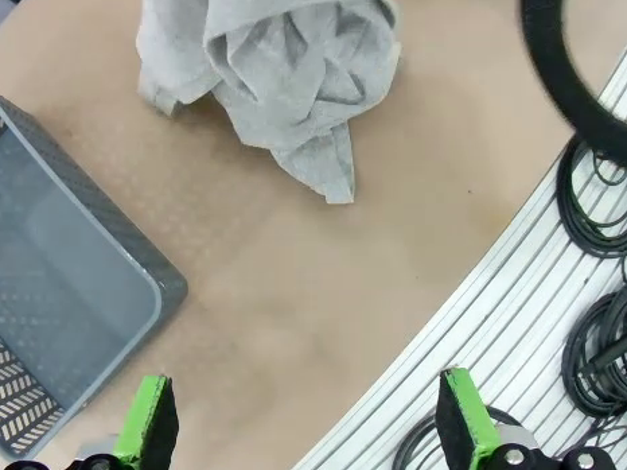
1. From the camera, how far is point [532, 154] in centimeters? Roughly is fine. Write numbers in words.
Forty-seven centimetres.
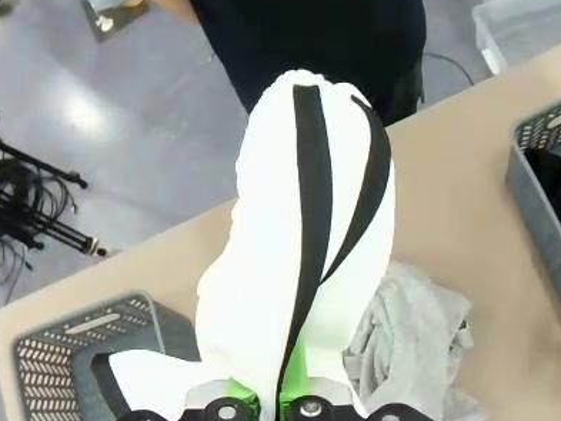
2. From the camera, how far is point [246, 77] in centimeters? Roughly is fine. Write numbers in words.
Seventy-five centimetres.
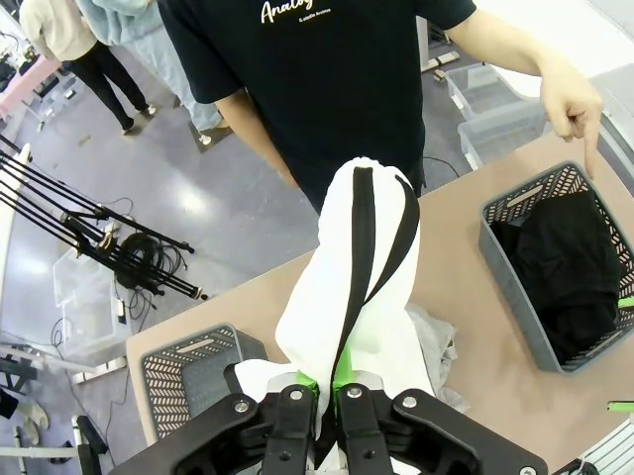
3. From the camera, how far is point [100, 72] in centimeters? Roughly is fine. Write numbers in words.
Two hundred fourteen centimetres.
